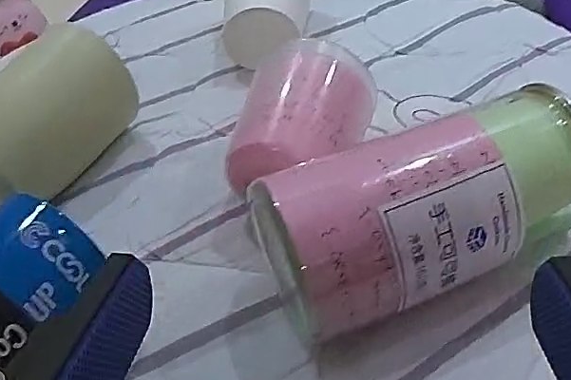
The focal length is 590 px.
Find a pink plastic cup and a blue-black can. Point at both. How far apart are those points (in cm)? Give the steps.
Pink plastic cup: pixel (313, 92), depth ≈ 26.3 cm
Blue-black can: pixel (28, 259), depth ≈ 18.2 cm
Offset across the image ≈ 11.5 cm
Depth offset = 26.3 - 18.2 = 8.1 cm
Distance = √(offset across the image² + depth offset²) = √(11.5² + 8.1²) = 14.1 cm
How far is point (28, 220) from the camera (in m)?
0.191
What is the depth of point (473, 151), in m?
0.207
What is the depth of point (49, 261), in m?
0.187
